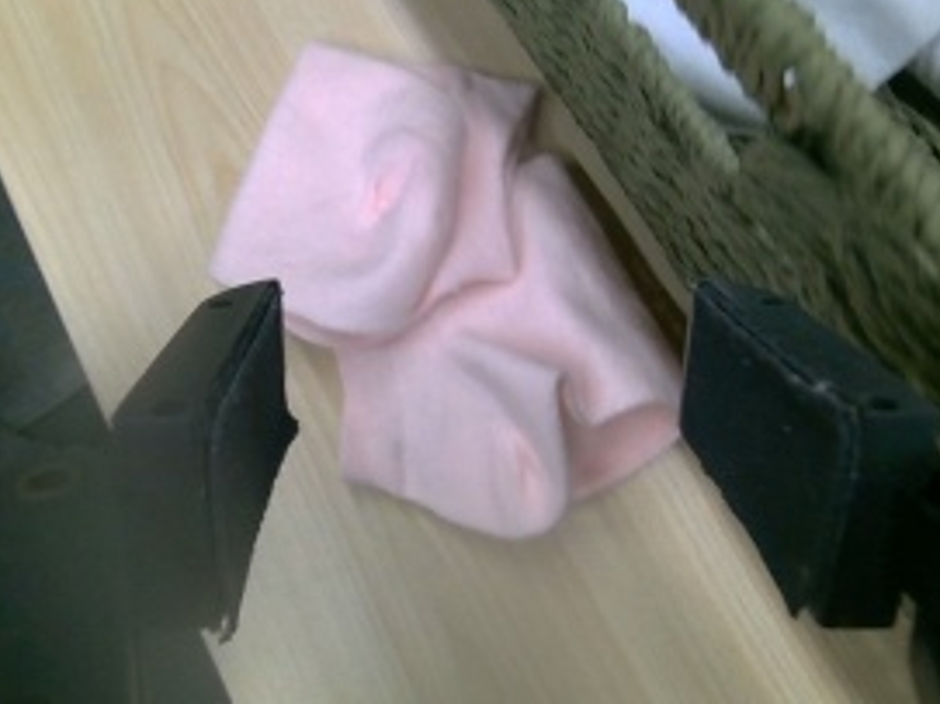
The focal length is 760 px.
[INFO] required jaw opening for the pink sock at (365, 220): 82 mm
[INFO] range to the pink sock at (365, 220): 226 mm
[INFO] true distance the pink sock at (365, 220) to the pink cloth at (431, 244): 21 mm
